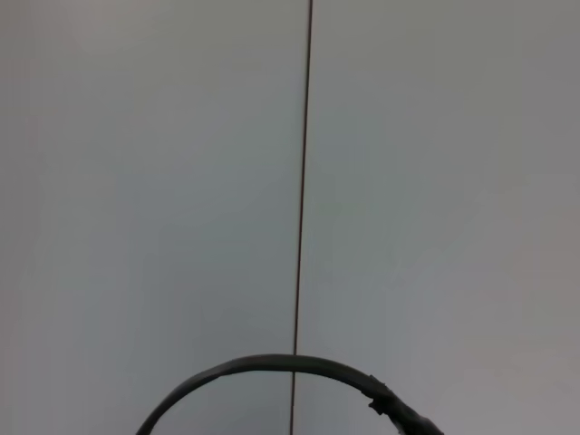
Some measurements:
Q1. How far away from the viewer does the grey wall seen at (435, 181) sit? I need it in mm.
A1. 454 mm

Q2. How much distance lies between the grey wall seen at (435, 181) and the handle seen at (265, 362), point to point? I need it in mm.
A2. 206 mm

Q3. From the camera's point of view, is the handle seen at (265, 362) more than 190 mm away? True or false?
A3. True

